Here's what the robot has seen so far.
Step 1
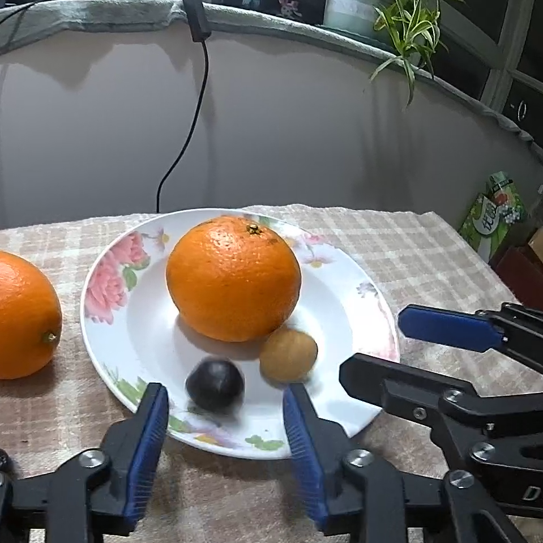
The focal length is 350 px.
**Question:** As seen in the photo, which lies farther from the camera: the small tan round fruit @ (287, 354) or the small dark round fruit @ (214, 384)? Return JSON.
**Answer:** {"estimate": "small tan round fruit"}

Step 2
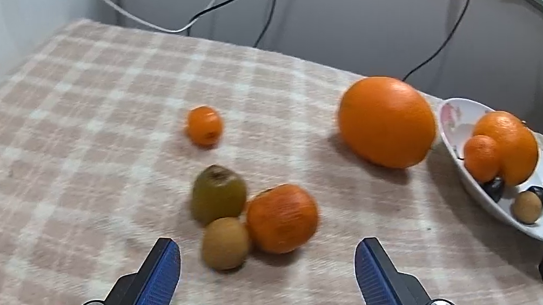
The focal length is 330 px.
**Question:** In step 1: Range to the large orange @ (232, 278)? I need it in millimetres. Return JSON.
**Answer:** {"estimate_mm": 163}

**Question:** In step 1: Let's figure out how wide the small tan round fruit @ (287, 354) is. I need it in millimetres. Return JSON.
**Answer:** {"estimate_mm": 28}

